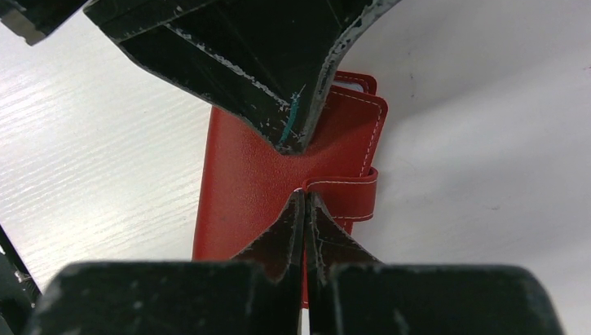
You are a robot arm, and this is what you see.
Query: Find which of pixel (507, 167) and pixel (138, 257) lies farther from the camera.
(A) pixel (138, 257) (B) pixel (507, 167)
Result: A
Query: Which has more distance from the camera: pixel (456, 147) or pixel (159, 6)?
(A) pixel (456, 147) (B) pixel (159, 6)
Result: A
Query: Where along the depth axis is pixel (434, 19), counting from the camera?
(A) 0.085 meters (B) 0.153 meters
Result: B
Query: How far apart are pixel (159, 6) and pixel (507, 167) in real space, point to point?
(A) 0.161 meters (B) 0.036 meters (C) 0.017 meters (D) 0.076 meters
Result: A
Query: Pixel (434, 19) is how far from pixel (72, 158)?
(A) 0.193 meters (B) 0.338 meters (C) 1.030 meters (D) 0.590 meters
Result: A
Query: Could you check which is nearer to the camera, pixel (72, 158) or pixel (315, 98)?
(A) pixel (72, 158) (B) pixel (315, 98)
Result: B
